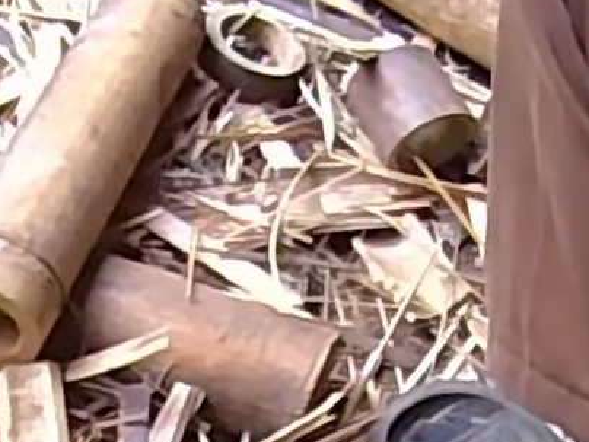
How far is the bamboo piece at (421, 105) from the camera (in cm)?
81.0
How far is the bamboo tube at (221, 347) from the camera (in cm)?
67.3
